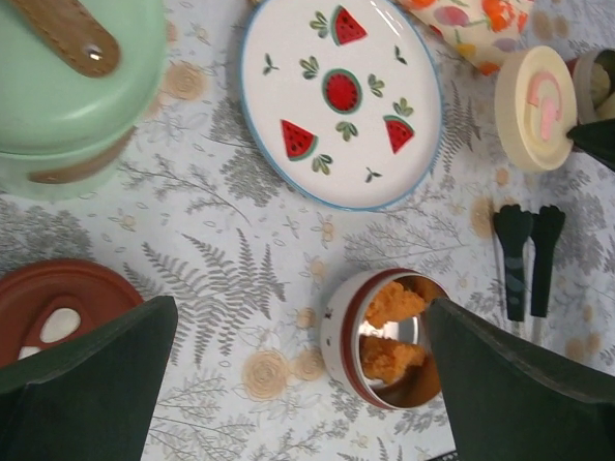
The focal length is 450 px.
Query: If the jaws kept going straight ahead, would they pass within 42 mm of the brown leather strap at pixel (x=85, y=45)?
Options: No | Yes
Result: No
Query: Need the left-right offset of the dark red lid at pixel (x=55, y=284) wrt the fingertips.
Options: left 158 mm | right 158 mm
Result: left 158 mm
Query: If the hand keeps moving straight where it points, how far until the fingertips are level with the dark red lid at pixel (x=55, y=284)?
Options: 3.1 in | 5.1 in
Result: 3.1 in
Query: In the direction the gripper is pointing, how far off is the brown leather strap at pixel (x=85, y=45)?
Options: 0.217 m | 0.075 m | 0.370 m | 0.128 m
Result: 0.075 m
